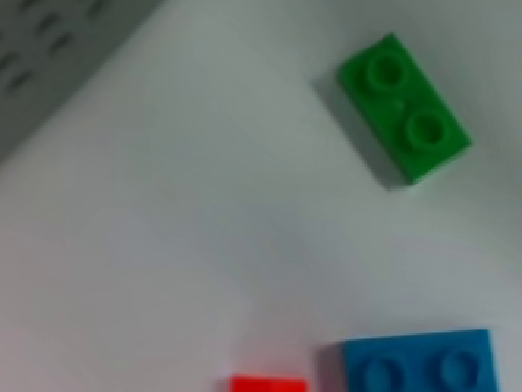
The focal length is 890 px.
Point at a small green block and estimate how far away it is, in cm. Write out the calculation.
Location: (384, 82)
Edges: (363, 52), (442, 165)
Size in pixels = sqrt((442 - 363)^2 + (165 - 52)^2) = 138 px
Actual size ≈ 3.1 cm
Distance from the camera = focal length * actual size / size in pixels = 890 * 3.1 / 138 = 20.0 cm
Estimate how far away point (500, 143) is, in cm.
20.6
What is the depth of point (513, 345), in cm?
19.5
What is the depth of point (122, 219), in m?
0.20
